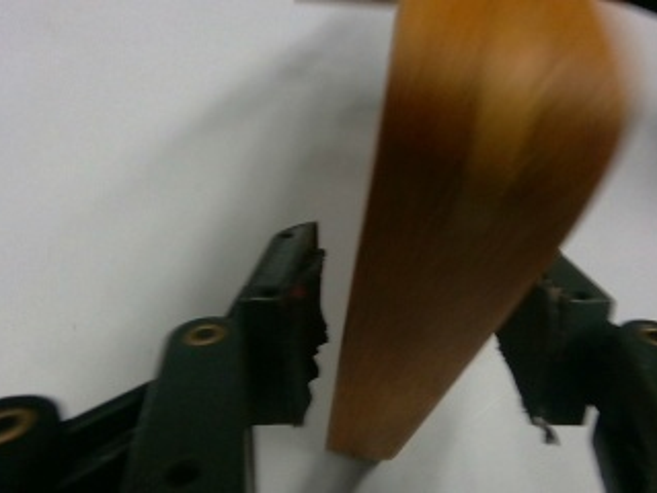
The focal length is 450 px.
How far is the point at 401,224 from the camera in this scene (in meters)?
0.049

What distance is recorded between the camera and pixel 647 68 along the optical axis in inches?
11.23

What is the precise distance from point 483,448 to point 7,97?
0.774 ft

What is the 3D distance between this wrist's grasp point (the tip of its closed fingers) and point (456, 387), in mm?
55

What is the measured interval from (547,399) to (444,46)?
0.214 ft

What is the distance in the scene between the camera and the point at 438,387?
7.5 cm

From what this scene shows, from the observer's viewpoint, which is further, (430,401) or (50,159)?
(50,159)

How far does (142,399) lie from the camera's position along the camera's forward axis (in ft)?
0.232

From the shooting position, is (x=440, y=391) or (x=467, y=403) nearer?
(x=440, y=391)

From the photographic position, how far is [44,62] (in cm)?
22.0

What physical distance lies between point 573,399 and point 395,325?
0.134 feet

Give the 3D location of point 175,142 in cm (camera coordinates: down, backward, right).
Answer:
(-4.5, -19.7, -6.5)

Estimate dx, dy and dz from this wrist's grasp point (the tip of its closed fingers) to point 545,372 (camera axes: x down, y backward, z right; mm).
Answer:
(15, 37, 20)

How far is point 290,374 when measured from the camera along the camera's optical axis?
0.261 ft

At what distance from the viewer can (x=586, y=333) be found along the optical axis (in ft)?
0.235

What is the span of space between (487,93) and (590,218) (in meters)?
0.187

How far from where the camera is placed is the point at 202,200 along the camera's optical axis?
18.0 centimetres

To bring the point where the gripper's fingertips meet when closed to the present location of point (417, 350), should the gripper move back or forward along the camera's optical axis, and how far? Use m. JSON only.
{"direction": "back", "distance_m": 0.045}

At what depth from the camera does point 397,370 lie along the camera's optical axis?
7.2 centimetres

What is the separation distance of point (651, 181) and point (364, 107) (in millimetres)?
153

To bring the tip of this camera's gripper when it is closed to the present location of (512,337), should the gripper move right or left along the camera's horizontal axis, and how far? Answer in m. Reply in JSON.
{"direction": "right", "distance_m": 0.019}

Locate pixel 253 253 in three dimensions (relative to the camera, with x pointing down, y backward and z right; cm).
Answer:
(0.3, -16.7, -2.7)

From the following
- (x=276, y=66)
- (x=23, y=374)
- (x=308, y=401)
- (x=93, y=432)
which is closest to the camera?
(x=93, y=432)

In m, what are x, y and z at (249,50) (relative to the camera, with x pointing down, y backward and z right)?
(-0.106, -0.245, -0.042)

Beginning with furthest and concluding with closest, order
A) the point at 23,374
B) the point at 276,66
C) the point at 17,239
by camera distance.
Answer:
1. the point at 276,66
2. the point at 17,239
3. the point at 23,374

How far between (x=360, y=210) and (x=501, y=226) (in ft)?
0.452

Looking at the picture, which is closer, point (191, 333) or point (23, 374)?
point (191, 333)
